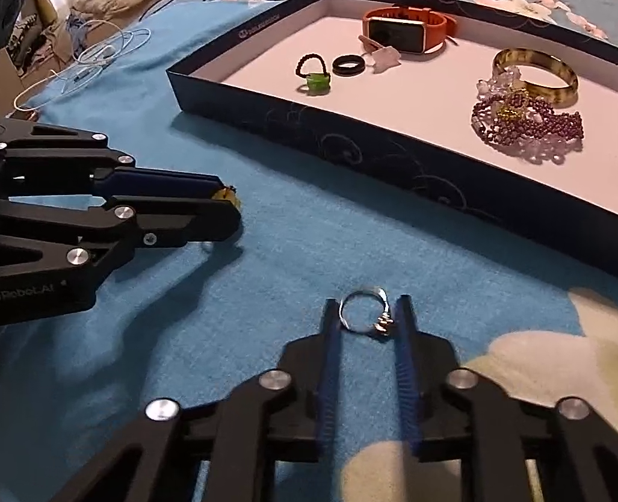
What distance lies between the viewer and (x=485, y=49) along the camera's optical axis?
22.4cm

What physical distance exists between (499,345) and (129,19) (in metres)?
2.320

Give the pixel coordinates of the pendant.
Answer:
[226,195]

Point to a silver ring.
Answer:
(360,316)

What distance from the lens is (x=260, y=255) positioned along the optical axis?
0.155 meters

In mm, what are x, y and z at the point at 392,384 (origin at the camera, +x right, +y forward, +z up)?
(26, 115, -45)

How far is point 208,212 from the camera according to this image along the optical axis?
0.470 ft

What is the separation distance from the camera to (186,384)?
127mm

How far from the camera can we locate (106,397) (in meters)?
0.128

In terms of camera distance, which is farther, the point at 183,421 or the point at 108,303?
the point at 108,303

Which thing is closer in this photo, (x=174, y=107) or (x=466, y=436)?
(x=466, y=436)

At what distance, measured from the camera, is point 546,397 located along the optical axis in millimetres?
98

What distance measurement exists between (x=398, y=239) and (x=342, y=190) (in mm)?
38

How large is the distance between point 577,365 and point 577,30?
545 mm

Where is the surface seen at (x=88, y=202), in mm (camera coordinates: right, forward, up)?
(-140, 202, 27)

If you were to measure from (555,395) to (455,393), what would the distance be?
5.8 centimetres

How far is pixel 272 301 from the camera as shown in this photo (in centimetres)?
14.1

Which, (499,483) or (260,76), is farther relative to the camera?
(260,76)

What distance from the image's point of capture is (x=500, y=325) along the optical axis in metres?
0.117
